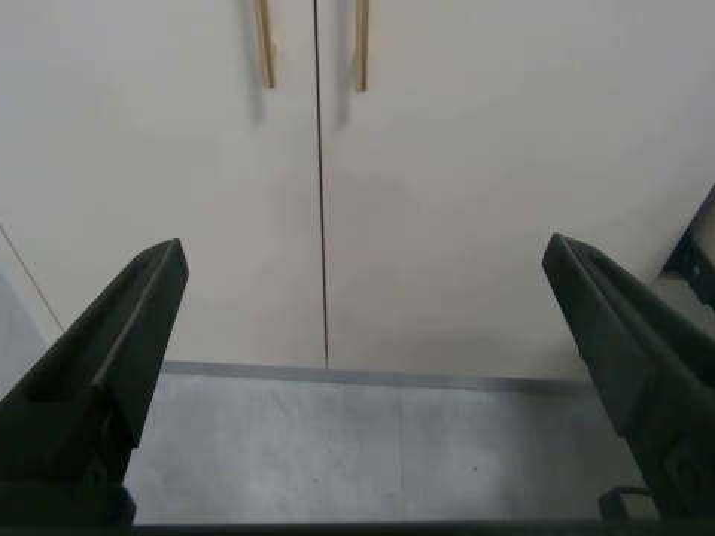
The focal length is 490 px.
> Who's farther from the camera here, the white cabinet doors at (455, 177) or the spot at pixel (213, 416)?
The spot at pixel (213, 416) is the more distant one.
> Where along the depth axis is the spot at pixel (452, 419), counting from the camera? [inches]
Depth: 31.2 inches.
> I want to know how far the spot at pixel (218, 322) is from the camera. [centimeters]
66.3 centimeters, roughly.
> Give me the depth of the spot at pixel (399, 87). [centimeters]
About 43.6 centimeters from the camera.
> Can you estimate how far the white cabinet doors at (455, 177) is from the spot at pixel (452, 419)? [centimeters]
roughly 44.9 centimeters
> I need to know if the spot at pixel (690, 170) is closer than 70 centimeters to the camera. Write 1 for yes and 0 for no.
1
